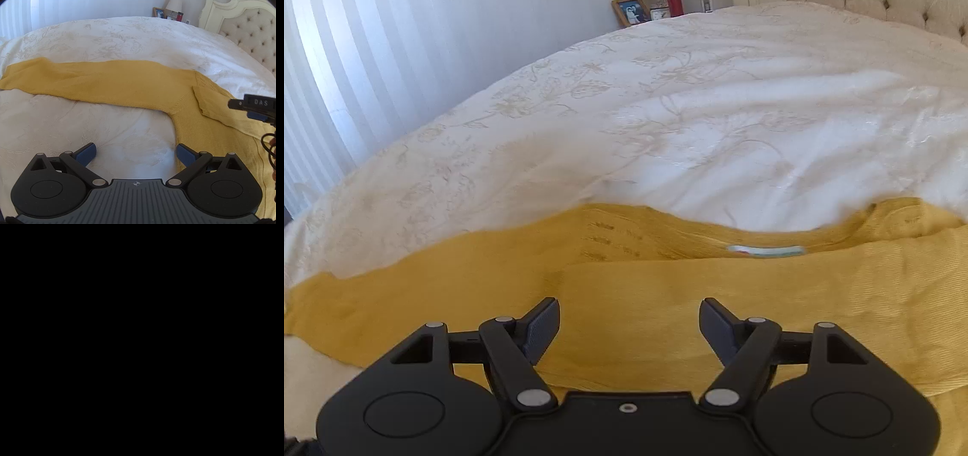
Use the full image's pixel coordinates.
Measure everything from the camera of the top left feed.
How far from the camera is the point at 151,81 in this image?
22.3 centimetres

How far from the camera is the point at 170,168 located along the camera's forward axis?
13.6 cm

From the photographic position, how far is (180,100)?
204 millimetres

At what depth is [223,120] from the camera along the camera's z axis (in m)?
0.198

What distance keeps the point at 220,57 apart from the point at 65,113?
57.6cm

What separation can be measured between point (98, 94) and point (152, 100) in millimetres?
82

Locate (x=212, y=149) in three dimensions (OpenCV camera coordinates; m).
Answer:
(0.111, 0.050, 0.157)

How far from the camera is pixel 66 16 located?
73.6cm

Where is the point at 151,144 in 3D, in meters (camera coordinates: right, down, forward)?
(0.018, 0.036, 0.151)

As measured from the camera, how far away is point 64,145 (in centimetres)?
13.0

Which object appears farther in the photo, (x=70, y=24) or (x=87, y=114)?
(x=70, y=24)

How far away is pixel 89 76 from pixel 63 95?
0.059 meters

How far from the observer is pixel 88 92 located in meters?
0.182

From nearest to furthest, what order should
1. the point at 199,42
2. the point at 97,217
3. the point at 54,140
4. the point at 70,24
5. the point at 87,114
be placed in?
the point at 97,217, the point at 54,140, the point at 87,114, the point at 70,24, the point at 199,42

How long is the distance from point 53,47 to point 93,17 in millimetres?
1016

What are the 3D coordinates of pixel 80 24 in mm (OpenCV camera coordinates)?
(-205, -330, 349)

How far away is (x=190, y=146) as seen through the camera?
0.505 ft

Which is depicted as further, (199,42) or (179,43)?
(199,42)

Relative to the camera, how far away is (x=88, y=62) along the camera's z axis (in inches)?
9.37

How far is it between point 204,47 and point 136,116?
0.497 m

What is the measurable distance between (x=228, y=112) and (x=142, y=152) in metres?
0.206

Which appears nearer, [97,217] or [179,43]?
[97,217]

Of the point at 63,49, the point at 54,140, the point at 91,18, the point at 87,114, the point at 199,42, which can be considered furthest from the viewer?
the point at 91,18
